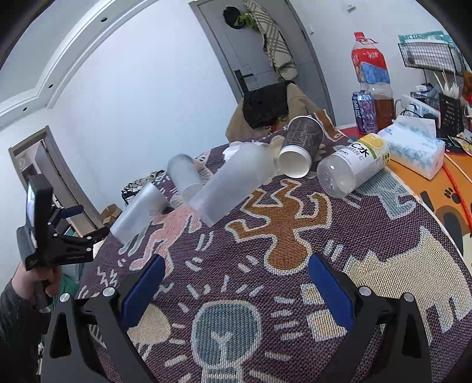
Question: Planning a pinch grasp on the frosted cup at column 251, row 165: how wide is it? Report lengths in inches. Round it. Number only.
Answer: 3

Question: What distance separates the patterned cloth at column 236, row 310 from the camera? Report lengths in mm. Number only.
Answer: 168

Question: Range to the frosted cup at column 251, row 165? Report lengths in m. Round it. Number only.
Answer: 0.31

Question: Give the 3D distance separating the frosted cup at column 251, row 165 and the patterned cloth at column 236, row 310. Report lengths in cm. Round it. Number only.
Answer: 23

